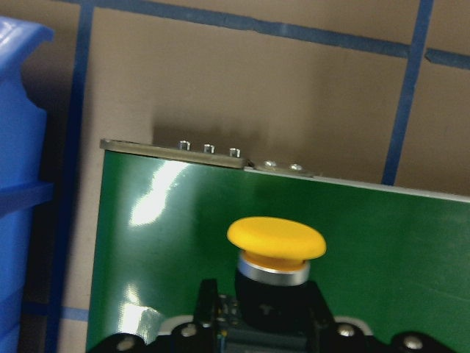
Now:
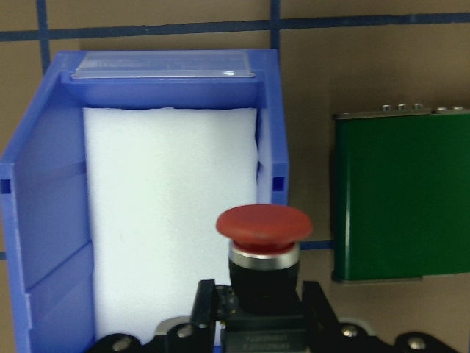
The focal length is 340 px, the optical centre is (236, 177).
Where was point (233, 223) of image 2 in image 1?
moved
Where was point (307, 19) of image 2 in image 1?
[134, 0]
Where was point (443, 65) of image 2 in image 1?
[318, 103]
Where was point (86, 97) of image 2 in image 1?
out of view
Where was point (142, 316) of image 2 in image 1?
out of view
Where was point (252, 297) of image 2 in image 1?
moved
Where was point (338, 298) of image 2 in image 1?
out of view
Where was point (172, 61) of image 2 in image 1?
out of view
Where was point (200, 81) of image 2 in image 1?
out of view
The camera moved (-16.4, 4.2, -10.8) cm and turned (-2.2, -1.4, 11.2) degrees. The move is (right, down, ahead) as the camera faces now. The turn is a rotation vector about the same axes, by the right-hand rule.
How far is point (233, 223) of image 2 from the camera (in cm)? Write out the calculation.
Match in image 1: it moved, so can't triangulate
Depth ≈ 13.8 cm
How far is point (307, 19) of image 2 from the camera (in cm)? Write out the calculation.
Match in image 1: (134, 0)
Lens distortion: small
With the camera's turn undone = (134, 0) rotated by (2.2, 1.4, -11.2) degrees = (107, 8)
Parallax in x = 107 - 307 = -200 px
Pixels from centre = 107 - 236 = -129 px
Depth = (focal length * move right - pixels from centre * move ahead) / parallax = (340 * (-16.4) - (-129) * (-10.8)) / (-200) = (-5576 - 1393.2) / (-200) = -6969.2 / (-200) = 34.8 cm
